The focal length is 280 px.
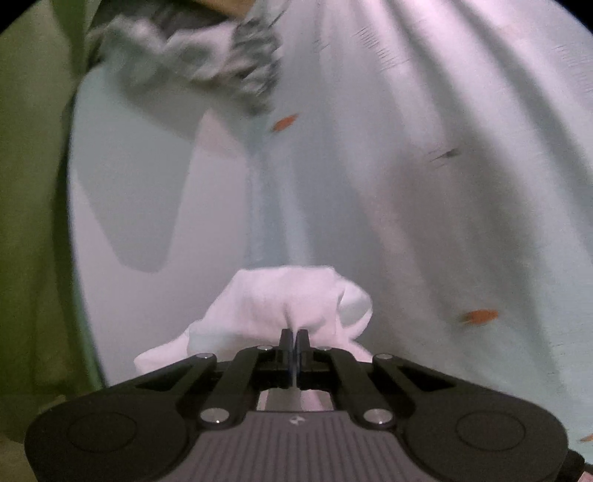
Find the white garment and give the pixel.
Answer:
[285,300]

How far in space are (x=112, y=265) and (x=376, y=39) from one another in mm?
580

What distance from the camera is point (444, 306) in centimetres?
39.2

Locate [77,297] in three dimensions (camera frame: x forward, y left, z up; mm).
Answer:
(305, 320, -53)

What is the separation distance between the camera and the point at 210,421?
2.13 inches

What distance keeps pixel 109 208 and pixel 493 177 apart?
1.844ft

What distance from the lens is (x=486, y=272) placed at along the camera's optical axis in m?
0.341

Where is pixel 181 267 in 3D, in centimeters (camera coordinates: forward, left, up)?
(46.7, 20.8, -1.0)

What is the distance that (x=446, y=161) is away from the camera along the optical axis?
346 mm

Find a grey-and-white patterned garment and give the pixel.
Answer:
(208,56)

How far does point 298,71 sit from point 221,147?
0.735ft

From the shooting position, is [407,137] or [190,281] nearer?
[407,137]

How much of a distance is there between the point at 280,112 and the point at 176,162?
237 millimetres

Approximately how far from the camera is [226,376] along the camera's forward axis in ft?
0.249

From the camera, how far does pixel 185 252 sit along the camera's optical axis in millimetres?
473

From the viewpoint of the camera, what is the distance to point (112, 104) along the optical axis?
0.956 feet

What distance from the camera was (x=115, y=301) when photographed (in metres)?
0.362

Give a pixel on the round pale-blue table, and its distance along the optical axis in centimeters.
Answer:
(141, 208), 38.1 centimeters

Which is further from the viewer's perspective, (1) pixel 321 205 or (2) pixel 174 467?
(1) pixel 321 205
